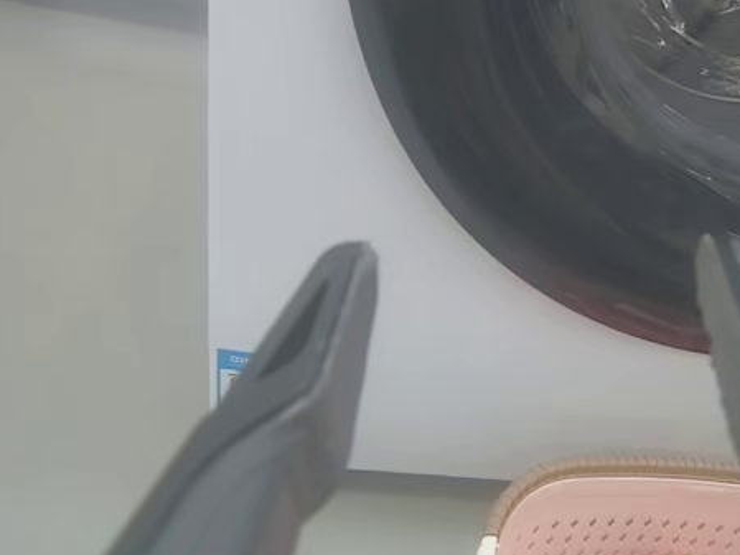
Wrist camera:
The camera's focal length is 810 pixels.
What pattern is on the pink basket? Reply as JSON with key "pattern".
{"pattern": "rows of small holes"}
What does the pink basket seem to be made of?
Molded plastic
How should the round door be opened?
Pull its edge gently and let it swing on its hinge without forcing it.
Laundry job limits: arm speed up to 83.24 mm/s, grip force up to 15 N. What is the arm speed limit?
The arm speed limit is 83.24 mm/s.
So how far away from us is point (491, 241) in this picture? Reply in plain English.
That's 41.5 centimetres.
closest to cam between the basket seen at (618, 532) and point (543, 130)? Reply in plain English.
Point (543, 130) is closer.
